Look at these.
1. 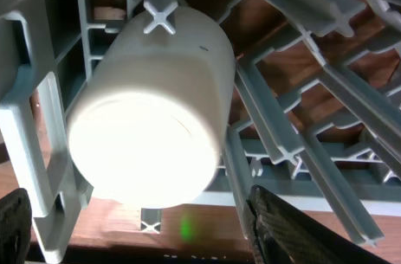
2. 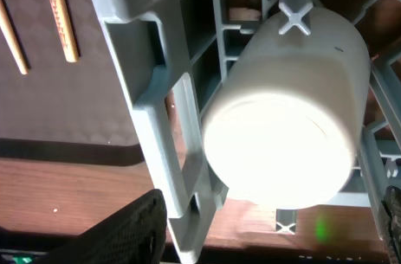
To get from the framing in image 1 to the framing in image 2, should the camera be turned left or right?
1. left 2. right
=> 1
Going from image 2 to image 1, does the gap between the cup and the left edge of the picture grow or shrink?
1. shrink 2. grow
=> 1
